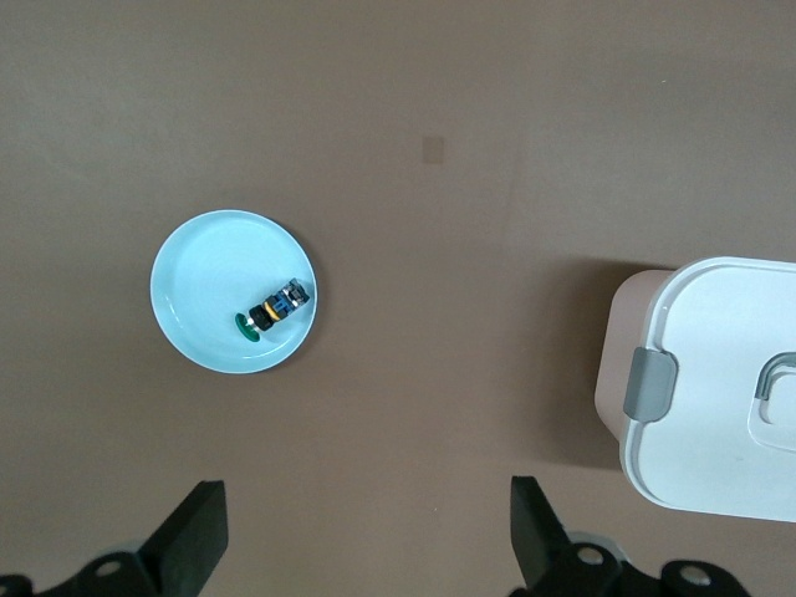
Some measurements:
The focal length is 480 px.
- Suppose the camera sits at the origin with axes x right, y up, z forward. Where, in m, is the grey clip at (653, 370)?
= (0.216, -0.057, 0.412)
